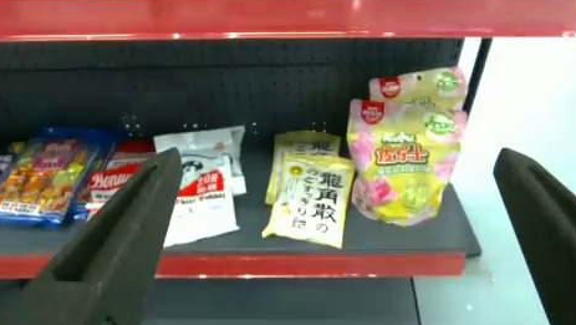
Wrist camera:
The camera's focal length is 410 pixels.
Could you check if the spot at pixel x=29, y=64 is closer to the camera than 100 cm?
Yes.

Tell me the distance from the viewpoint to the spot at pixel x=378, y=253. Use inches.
26.1 in.

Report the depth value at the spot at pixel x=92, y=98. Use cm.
83.8 cm.

